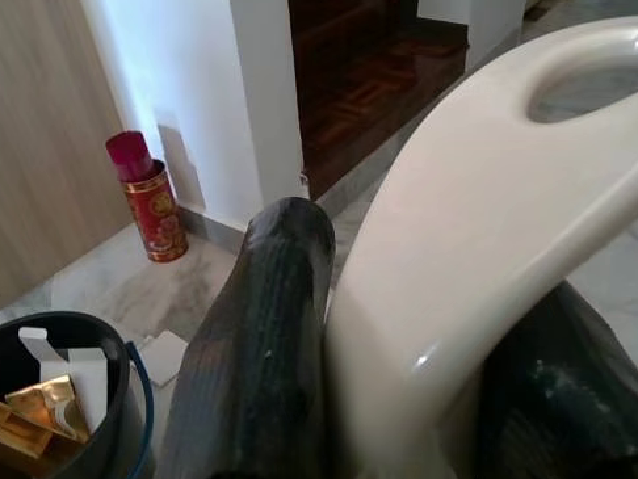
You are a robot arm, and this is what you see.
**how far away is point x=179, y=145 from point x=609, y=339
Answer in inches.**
My estimate is 43.2 in.

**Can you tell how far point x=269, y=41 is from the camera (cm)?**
90.3 cm, roughly.

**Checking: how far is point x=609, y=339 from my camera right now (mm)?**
76 mm, roughly.

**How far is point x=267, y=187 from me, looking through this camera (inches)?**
Roughly 40.7 in.

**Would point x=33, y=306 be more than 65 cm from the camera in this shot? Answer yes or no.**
Yes.

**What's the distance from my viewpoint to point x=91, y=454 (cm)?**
Maybe 60.3 cm.

